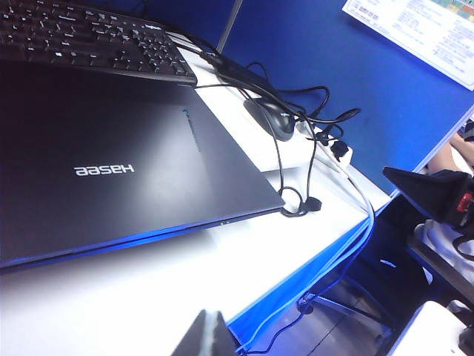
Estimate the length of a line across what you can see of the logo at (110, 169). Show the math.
Actual size ≈ 4.8 cm
Edge pixels: (75, 171), (133, 168)
Apparent size = √((133 - 75)² + (171 - 168)²) = 58 px
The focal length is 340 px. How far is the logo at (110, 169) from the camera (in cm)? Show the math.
Depth = focal length · actual size / apparent size = 340 · 4.8 / 58 = 28.1 cm
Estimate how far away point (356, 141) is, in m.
0.736
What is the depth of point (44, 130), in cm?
28.9
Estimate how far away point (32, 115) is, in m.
0.295
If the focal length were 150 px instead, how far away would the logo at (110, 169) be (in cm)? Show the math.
Depth = focal length · actual size / apparent size = 150 · 4.8 / 58 = 12.4 cm
